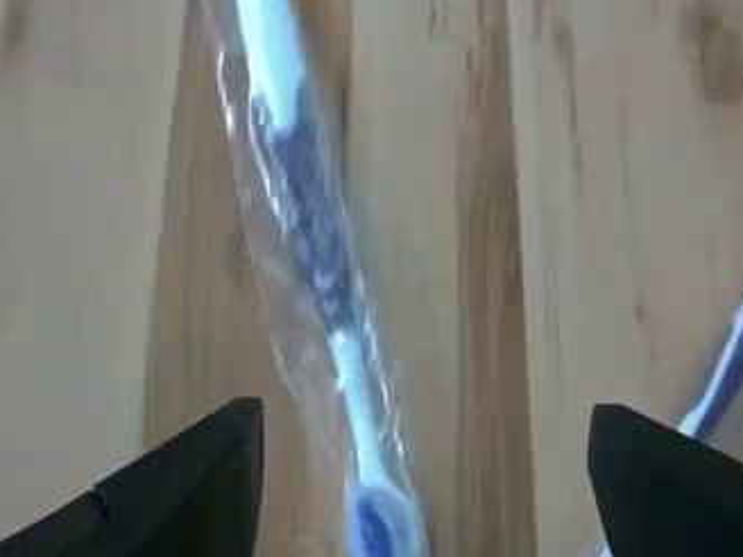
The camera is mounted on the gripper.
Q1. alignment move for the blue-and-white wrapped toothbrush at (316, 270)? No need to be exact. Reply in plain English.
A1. To line the gripper up with the blue-and-white wrapped toothbrush at (316, 270), it should move 2 centimetres left and 1 centimetre up.

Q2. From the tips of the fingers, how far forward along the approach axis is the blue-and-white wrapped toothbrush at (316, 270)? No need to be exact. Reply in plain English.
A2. Along where the gripper points, the separation between its tips and the blue-and-white wrapped toothbrush at (316, 270) is 7 centimetres.

